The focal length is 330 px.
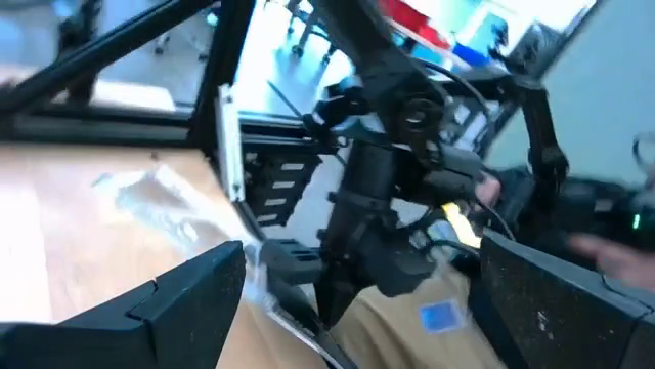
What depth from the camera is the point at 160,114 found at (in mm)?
459

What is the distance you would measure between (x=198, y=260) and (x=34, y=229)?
288mm

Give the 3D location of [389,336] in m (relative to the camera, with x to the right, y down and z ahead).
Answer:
(0.111, 0.277, 0.619)

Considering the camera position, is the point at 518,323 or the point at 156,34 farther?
the point at 156,34

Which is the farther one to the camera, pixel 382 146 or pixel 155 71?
pixel 155 71

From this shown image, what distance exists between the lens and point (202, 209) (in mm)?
383

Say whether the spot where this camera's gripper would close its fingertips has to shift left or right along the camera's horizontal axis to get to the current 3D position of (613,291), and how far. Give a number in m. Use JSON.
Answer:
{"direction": "right", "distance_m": 0.048}

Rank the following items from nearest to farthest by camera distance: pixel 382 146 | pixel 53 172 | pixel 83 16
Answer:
pixel 382 146 → pixel 53 172 → pixel 83 16

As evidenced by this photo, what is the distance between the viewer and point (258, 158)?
54.7cm

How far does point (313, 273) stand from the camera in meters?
0.301

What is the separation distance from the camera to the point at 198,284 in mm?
76

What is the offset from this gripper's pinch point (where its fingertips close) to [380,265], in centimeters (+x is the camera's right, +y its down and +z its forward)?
(3.3, 4.8, 17.9)

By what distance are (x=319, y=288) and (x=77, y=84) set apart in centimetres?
32.1

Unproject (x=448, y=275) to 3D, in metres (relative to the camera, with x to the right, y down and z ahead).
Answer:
(0.284, 0.207, 0.791)

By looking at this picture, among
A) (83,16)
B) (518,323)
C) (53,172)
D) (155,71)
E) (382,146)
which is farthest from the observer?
(155,71)

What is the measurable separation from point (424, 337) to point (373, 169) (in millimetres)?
480

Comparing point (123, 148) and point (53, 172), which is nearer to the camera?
point (53, 172)

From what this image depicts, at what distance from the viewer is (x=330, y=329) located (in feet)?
1.047

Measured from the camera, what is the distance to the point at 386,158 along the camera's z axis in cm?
27.6

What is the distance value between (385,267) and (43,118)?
394 millimetres

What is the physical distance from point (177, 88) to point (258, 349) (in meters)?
2.297

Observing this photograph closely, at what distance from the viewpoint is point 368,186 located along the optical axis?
285 millimetres

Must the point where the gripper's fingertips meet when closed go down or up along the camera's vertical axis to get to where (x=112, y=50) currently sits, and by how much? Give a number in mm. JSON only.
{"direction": "up", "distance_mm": 158}

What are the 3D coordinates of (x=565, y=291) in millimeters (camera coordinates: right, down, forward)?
(52, 23, 73)

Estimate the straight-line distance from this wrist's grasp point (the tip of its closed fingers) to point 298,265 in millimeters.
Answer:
196

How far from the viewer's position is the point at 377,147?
27.3 cm

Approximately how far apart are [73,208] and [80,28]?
23.1 cm
